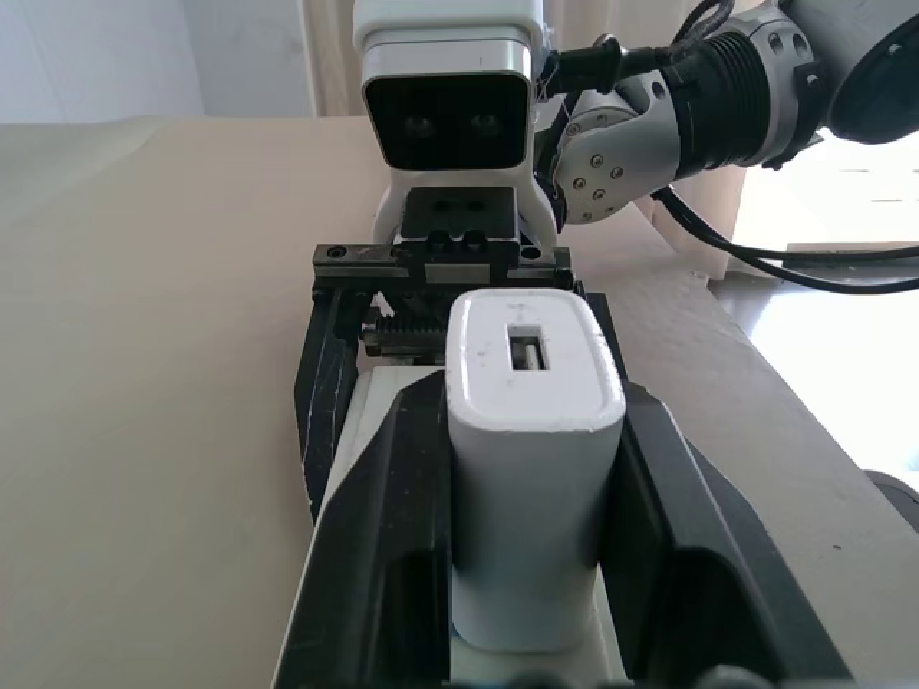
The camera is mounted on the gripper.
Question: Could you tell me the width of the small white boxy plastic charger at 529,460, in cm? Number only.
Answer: 1.9

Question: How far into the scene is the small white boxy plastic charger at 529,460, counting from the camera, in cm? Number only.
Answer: 6.8

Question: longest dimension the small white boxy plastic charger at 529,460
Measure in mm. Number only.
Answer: 57

